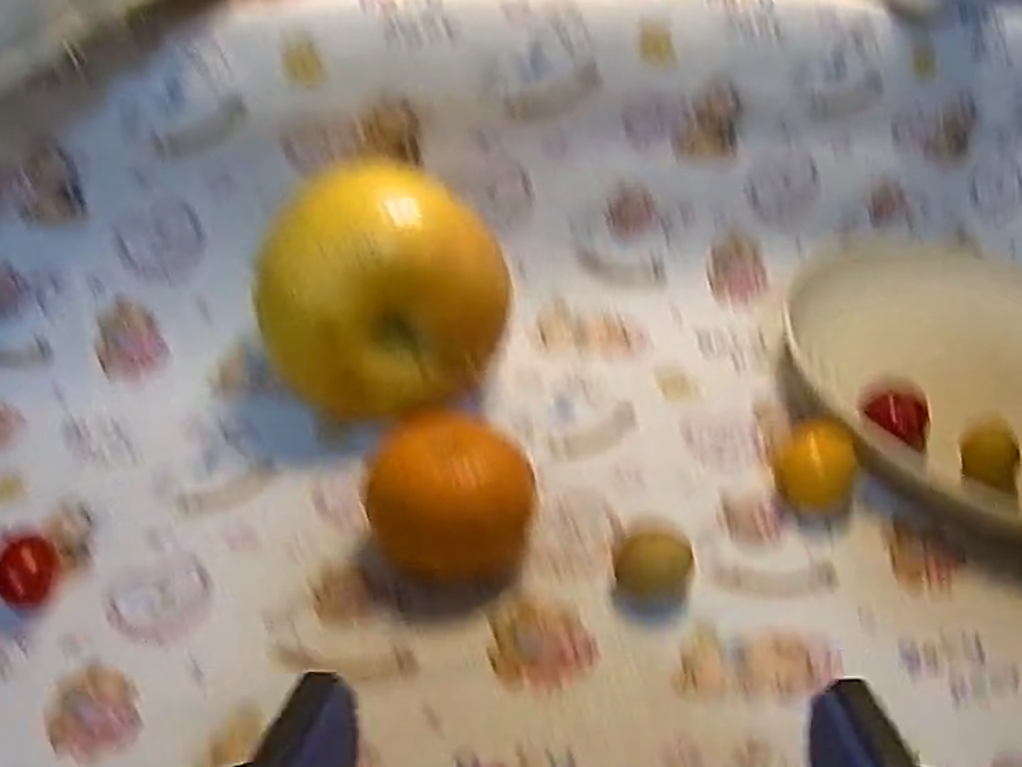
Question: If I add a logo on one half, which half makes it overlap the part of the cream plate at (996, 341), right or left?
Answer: right

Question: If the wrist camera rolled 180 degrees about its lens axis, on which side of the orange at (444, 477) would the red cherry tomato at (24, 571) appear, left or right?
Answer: right

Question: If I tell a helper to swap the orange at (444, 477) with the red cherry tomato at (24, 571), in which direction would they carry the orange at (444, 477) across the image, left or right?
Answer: left

